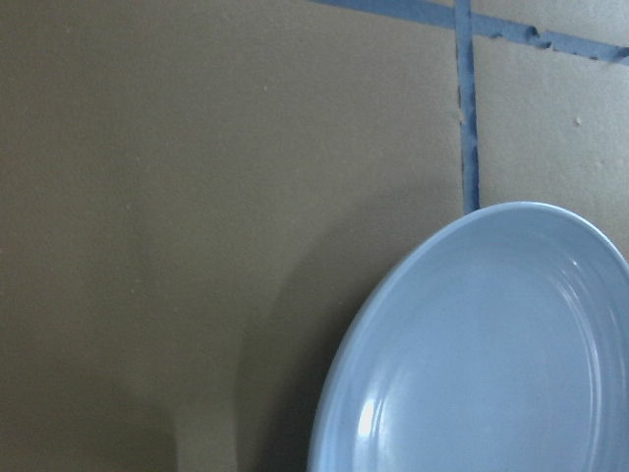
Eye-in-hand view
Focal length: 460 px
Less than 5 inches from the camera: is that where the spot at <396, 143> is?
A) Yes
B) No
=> B
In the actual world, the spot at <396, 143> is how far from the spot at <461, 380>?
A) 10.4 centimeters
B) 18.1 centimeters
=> A
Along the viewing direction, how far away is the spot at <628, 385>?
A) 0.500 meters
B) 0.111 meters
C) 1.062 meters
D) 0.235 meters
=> D
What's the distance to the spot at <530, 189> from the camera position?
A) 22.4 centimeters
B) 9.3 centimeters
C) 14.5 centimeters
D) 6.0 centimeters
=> A
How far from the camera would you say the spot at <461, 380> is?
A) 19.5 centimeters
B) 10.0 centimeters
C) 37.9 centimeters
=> A
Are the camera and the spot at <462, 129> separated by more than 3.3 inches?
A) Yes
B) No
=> A
